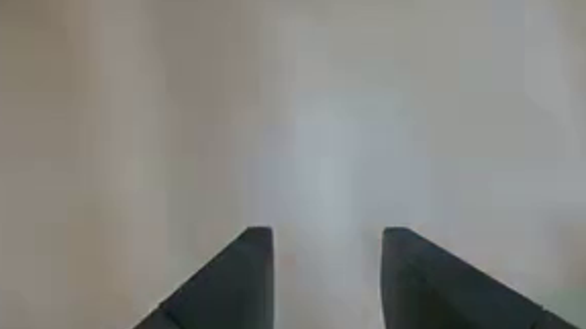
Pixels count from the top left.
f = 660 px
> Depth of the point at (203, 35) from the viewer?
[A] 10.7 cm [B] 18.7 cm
B
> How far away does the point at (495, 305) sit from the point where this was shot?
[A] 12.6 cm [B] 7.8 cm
B
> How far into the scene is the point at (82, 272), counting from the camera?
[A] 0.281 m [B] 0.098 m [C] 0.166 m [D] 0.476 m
C
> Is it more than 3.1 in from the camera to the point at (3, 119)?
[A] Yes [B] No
A
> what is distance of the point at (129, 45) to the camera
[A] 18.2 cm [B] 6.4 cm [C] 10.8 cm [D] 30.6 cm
A
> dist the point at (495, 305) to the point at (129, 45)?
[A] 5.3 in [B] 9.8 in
A
